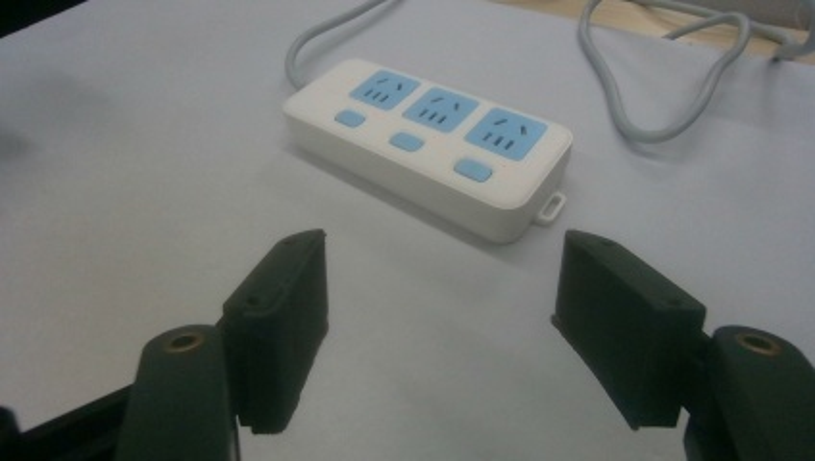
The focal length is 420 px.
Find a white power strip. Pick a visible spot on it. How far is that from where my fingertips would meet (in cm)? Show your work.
Where the fingertips would meet: at (439, 254), depth ≈ 11.2 cm
White power strip: at (466, 156), depth ≈ 21.6 cm
Forward = object depth - fingertip depth = 21.6 - 11.2 = 10.4 cm
Right of the fingertips ≈ 2.2 cm
Down from the fingertips ≈ -4.5 cm
Straight-line distance = √(forward² + right² + down²) = √(10.4² + 2.2² + (-4.5)²) = 11.5 cm
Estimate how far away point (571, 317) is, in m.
0.092
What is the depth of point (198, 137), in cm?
29.6
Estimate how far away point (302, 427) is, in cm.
16.9
